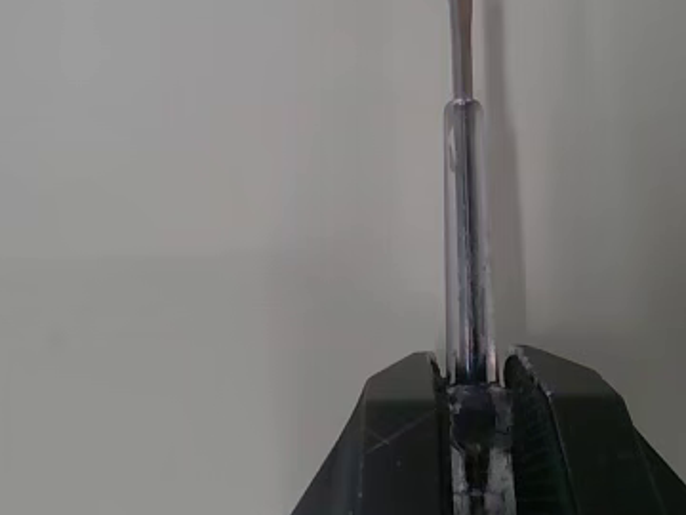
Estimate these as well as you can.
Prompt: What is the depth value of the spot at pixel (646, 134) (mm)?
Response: It's 111 millimeters away.

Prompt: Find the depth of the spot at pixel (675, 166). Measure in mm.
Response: About 109 millimeters.

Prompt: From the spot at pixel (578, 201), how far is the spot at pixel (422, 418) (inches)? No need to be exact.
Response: Looks like 2 inches.

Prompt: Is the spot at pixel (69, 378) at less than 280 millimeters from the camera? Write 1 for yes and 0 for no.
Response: 1

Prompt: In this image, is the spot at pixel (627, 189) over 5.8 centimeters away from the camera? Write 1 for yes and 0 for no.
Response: 1

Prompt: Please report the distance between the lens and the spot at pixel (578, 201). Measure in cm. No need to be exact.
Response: Roughly 11 centimeters.

